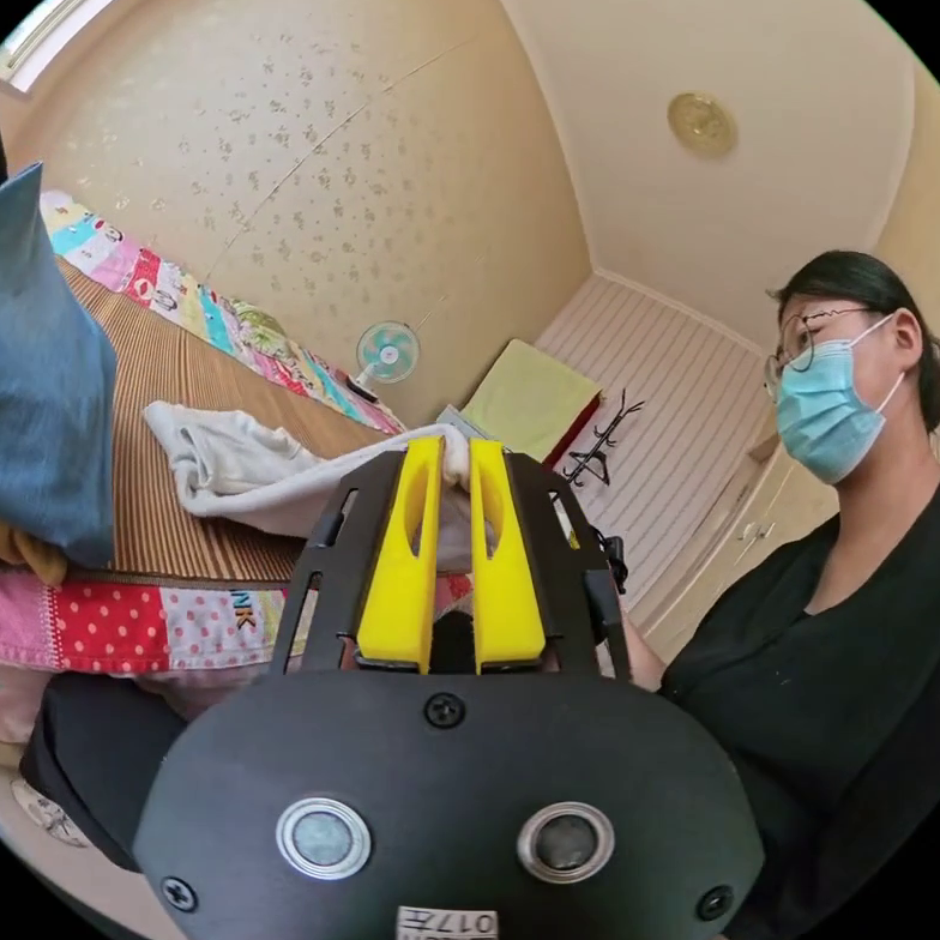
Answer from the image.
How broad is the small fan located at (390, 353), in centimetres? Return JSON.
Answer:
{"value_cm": 38.9}
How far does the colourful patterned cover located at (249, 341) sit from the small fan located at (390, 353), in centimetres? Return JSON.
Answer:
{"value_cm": 90.9}
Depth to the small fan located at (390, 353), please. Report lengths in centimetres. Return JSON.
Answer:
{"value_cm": 204.7}
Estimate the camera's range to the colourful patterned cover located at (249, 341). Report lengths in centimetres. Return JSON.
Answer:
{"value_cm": 129.5}
